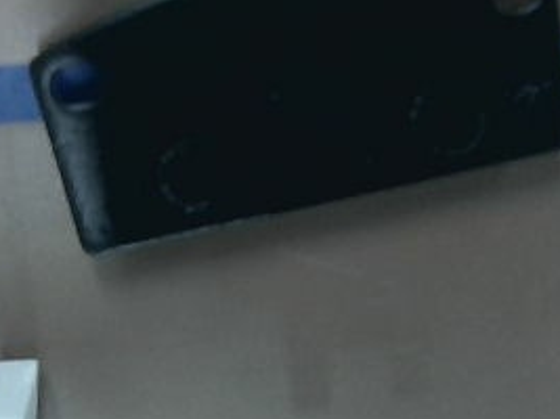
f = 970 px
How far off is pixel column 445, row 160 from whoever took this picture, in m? Roughly 0.169 meters from the viewpoint.
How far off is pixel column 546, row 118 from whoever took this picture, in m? Roughly 0.169 meters from the viewpoint.
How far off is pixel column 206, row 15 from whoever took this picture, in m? Roughly 0.162 meters from the viewpoint.
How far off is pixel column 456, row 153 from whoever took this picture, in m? Roughly 0.169 meters from the viewpoint.
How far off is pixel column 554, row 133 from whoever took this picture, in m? Roughly 0.170 meters from the viewpoint.
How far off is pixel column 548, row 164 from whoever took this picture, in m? Roughly 0.182 meters from the viewpoint.
